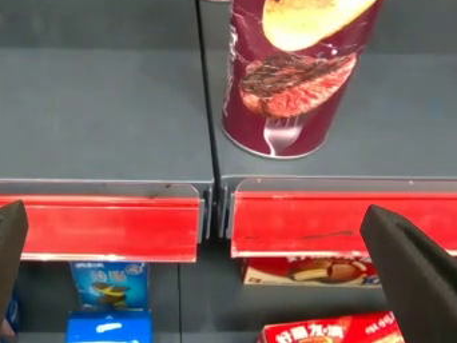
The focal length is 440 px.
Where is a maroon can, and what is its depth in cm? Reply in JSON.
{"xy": [299, 30], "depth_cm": 20.0}
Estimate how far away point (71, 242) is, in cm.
25.3
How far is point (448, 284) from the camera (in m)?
0.094
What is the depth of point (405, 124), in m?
0.278
